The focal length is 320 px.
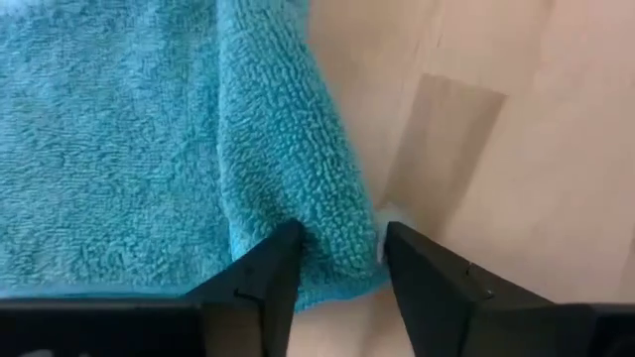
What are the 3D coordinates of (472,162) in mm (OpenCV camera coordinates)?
(53, -7, 111)

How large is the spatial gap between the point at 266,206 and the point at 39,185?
102 mm

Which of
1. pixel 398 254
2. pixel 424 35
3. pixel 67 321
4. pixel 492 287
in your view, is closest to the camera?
pixel 67 321

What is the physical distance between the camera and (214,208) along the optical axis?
120 millimetres

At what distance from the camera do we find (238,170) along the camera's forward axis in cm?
10.9

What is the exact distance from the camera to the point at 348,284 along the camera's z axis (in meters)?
0.10

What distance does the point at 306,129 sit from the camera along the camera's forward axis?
0.10 m

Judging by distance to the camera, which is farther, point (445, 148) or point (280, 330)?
point (445, 148)

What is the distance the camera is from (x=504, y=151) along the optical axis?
0.11 meters

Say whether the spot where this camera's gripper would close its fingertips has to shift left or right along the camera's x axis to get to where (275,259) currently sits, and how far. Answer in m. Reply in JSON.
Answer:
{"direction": "left", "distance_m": 0.020}

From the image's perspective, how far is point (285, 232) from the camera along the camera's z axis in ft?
0.30

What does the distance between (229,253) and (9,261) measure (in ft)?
0.30

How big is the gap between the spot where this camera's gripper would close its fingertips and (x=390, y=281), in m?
0.02

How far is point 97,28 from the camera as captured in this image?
135 mm

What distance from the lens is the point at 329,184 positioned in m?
0.10

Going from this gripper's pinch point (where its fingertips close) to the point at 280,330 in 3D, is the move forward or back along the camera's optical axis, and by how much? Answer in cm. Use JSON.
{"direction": "back", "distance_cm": 3.5}

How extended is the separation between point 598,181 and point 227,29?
0.13 meters

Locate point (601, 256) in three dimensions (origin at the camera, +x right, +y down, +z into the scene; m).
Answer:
(0.090, 0.024, 0.101)

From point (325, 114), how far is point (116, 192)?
0.09m

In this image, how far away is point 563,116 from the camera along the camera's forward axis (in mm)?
107

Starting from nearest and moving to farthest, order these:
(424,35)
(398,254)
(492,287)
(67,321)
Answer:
1. (67,321)
2. (492,287)
3. (398,254)
4. (424,35)

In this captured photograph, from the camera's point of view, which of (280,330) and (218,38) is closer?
(280,330)

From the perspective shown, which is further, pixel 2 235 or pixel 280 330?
pixel 2 235

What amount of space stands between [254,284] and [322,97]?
0.211 feet

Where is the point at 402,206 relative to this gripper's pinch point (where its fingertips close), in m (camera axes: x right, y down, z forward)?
(0.019, -0.010, 0.003)

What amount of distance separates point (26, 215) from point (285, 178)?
0.371 ft

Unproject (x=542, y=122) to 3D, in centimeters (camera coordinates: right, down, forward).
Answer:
(7.6, -2.0, 10.8)
